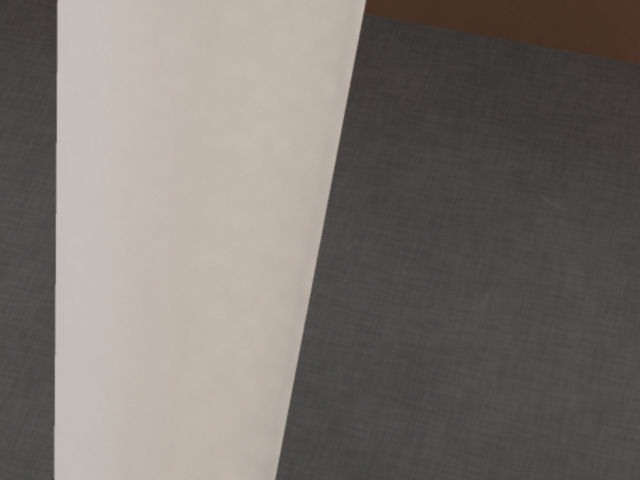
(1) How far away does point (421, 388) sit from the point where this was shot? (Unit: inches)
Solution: around 37.0 inches
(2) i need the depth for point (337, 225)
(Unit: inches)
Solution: around 39.5 inches
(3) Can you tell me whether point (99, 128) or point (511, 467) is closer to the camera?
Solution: point (99, 128)
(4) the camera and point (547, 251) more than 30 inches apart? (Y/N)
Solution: Y
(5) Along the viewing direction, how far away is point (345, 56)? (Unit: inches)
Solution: around 17.6 inches
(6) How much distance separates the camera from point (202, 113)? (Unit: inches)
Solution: around 16.9 inches
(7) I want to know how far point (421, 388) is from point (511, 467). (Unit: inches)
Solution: around 2.7 inches
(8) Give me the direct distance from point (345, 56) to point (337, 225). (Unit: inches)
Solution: around 22.0 inches
